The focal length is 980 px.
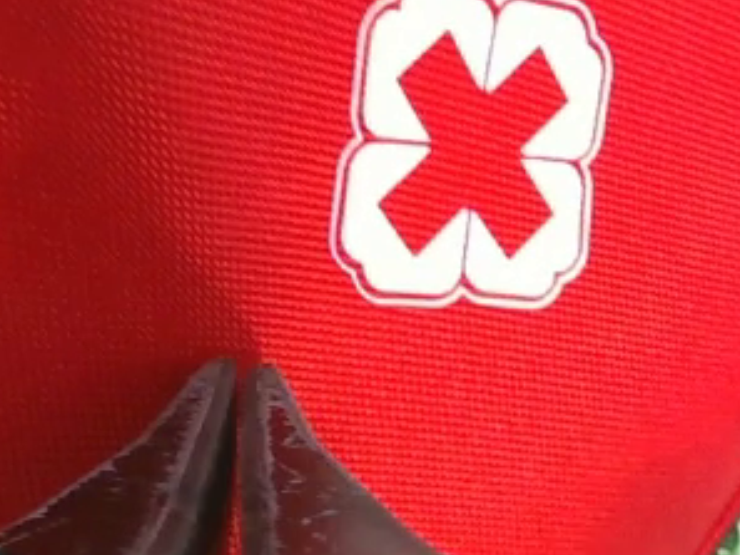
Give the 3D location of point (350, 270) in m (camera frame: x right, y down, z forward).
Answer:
(-0.003, -0.001, 0.155)

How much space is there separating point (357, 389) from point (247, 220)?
37mm

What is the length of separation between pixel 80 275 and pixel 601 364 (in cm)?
11.0

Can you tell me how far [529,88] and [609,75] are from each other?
0.020 metres

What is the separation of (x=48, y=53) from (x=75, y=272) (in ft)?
0.094

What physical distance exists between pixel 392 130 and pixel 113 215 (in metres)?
0.048

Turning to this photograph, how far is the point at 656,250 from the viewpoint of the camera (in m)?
0.199

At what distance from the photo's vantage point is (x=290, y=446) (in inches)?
4.16

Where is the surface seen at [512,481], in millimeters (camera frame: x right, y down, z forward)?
(27, 39, 190)

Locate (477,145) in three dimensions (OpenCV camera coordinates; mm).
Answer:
(18, -22, 165)

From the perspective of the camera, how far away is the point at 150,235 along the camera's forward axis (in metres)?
0.132

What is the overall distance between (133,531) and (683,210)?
0.490ft

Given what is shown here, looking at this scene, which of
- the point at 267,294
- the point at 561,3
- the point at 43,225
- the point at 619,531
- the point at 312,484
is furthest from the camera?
the point at 619,531

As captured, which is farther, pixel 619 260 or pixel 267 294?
pixel 619 260

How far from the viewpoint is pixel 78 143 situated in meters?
0.123

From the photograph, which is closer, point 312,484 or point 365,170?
point 312,484

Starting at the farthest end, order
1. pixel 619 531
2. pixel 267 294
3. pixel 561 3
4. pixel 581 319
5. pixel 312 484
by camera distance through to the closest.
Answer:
pixel 619 531, pixel 581 319, pixel 561 3, pixel 267 294, pixel 312 484

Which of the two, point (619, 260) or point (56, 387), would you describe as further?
point (619, 260)

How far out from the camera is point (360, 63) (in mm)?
147

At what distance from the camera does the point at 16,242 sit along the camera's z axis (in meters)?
0.121

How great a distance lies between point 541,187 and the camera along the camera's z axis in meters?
0.176

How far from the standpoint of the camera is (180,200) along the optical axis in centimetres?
13.4

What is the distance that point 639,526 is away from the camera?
21.9 cm
